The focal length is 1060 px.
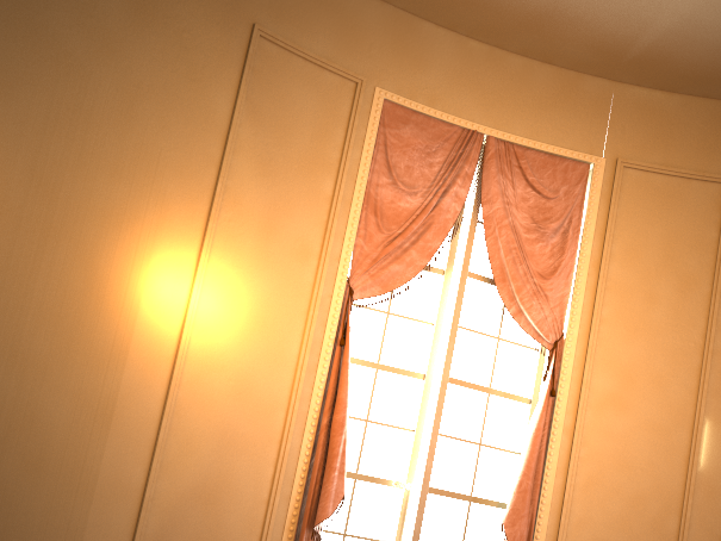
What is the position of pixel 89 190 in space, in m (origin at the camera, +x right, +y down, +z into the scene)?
(-1.20, -0.35, 4.85)

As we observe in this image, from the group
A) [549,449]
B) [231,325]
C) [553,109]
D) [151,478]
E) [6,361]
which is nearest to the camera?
[6,361]

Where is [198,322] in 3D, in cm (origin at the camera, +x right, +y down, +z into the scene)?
(-78, 26, 521)

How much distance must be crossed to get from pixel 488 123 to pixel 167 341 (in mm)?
2279

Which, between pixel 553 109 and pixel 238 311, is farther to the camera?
pixel 553 109

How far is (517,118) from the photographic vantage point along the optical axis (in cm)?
618

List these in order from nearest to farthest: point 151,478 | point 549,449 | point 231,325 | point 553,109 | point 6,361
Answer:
point 6,361 → point 151,478 → point 231,325 → point 549,449 → point 553,109

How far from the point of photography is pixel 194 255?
5.23 m

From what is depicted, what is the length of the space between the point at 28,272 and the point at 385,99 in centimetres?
226

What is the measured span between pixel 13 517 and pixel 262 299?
5.23 feet

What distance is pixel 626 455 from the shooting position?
5.75 meters

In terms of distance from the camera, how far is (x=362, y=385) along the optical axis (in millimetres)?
5856

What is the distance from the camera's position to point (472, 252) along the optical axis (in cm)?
606

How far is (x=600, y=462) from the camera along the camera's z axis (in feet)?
18.8

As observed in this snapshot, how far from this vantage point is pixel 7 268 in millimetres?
4526

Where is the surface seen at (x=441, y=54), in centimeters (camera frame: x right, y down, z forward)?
(47, -123, 612)

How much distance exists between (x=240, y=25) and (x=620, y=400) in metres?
2.86

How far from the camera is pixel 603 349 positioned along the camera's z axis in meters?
5.91

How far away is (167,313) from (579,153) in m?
2.61

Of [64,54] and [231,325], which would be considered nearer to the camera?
[64,54]

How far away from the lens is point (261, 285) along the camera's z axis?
5430 mm

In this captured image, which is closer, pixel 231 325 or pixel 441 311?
pixel 231 325

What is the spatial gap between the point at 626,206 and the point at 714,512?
182 cm
